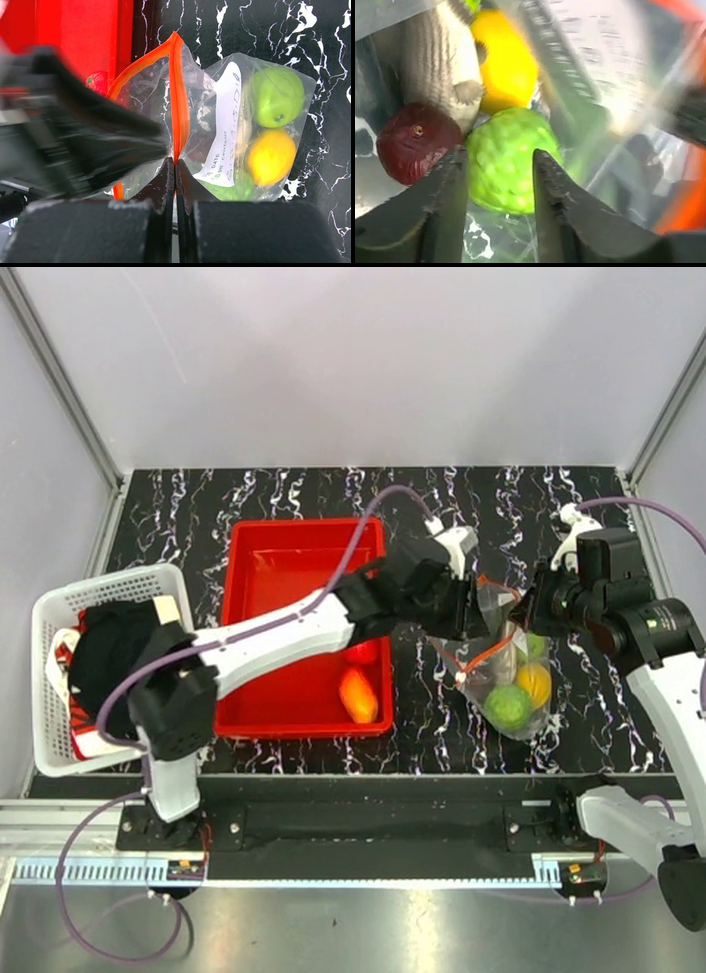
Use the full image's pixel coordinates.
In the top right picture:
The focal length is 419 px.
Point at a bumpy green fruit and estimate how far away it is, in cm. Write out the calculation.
Pixel: (511, 158)
Edge pixels: (511, 108), (518, 214)
Apparent size = sqrt((518 - 511)**2 + (214 - 108)**2) = 106 px
Actual size ~ 7.2 cm
Depth = focal length * actual size / apparent size = 419 * 7.2 / 106 = 28.5 cm
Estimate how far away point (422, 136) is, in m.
0.253
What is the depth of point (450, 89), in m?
0.268
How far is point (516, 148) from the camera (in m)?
0.272
